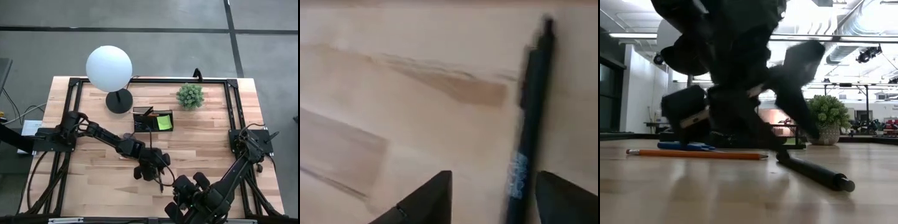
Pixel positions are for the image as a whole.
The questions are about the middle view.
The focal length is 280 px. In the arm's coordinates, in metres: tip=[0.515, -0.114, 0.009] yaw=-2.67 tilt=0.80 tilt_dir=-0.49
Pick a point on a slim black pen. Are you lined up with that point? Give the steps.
Slim black pen: pixel (528, 118)
Spot straight below the gripper: (513, 188)
Offset right in the image ≈ 0.009 m
Offset up in the image ≈ 0.030 m
Image right, in the arm's axes = (cos(yaw), sin(yaw)) = (cos(-2.67), sin(-2.67)) = (-0.891, -0.454)
Image up, in the arm's axes = (-sin(yaw), cos(yaw)) = (0.454, -0.891)
Move = offset right · image right + offset up · image up = 0.009 · (-0.891, -0.454) + 0.030 · (0.454, -0.891) = (0.006, -0.031) m
Goal = tip + move = (0.515, -0.114) + (0.006, -0.031) = (0.521, -0.145) m
Length of the move = √(0.006² + (-0.031)²) = 0.032 m
Lined up (within 0.02 m)? 0.032 ≥ 0.02, so no
